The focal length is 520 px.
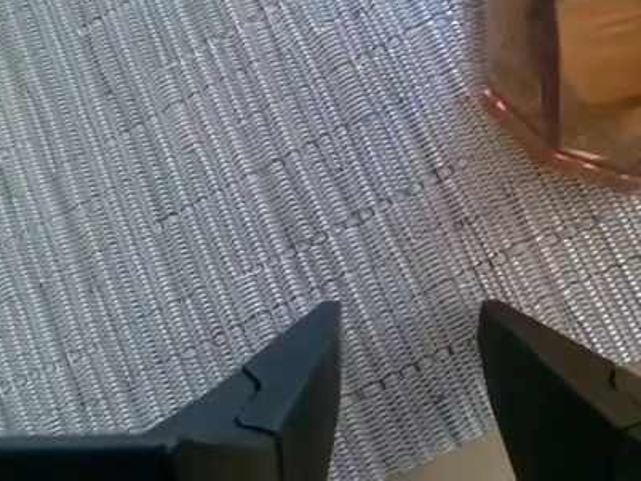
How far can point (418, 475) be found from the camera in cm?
10.8

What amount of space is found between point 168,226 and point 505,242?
77 mm

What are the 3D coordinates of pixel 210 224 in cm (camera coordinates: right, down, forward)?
(-2.5, -0.4, 12.2)

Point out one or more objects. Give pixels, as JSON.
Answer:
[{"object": "cup", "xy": [632, 56]}]

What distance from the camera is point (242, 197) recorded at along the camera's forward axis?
0.12 m

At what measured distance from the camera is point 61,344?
12.9cm

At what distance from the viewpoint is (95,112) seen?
132mm

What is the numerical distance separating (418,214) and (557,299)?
0.114 feet

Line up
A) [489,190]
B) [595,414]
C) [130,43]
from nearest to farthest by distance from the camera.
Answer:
[595,414], [489,190], [130,43]

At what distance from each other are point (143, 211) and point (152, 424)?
1.93 inches

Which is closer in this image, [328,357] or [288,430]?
[288,430]

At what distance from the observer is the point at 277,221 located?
119 millimetres

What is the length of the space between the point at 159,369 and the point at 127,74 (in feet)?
0.24

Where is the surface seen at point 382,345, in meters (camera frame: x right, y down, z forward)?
(0.014, 0.023, 0.111)

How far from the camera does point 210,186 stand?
0.12 meters

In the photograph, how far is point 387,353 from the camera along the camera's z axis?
0.364 feet

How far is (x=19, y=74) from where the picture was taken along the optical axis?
0.14m

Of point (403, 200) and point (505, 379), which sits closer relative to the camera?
point (505, 379)
